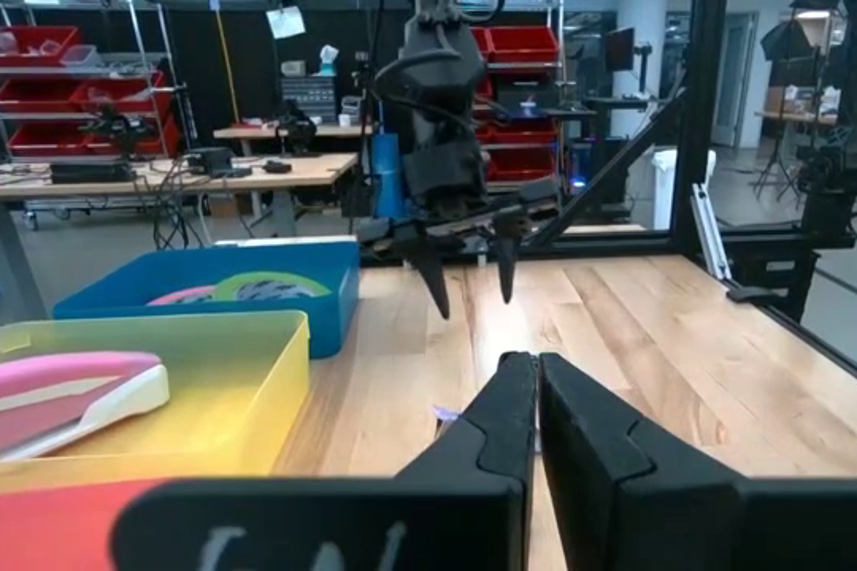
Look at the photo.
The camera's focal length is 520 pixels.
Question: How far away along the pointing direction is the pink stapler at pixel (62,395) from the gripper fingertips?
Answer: 21.6 centimetres

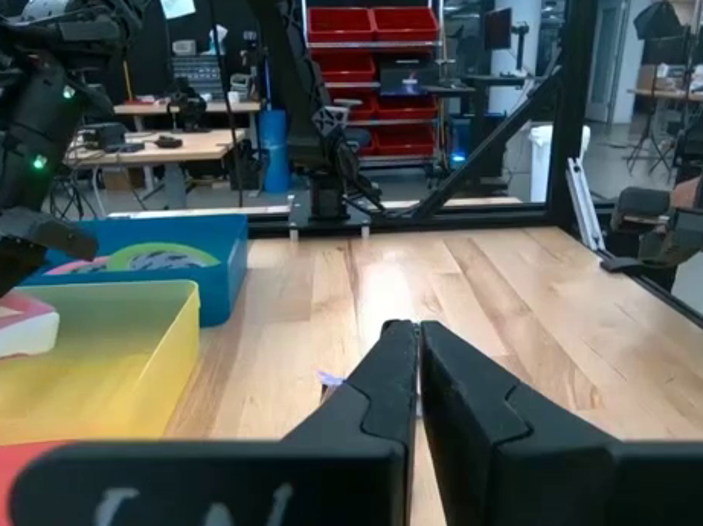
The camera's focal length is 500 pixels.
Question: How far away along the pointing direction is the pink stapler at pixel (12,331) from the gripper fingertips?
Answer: 24.5 centimetres

